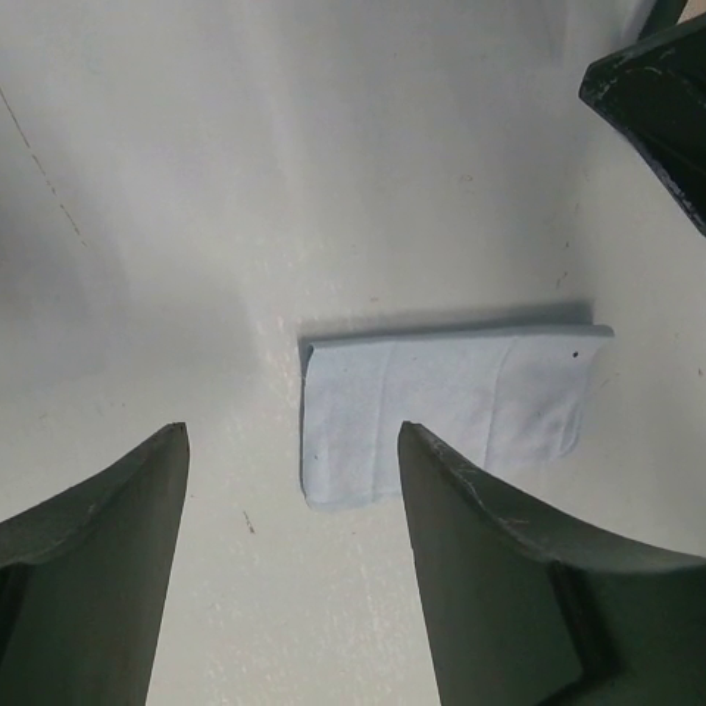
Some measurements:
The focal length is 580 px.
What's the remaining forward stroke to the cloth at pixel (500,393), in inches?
2.2 in
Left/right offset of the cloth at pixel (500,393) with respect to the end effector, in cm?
8.4 cm right
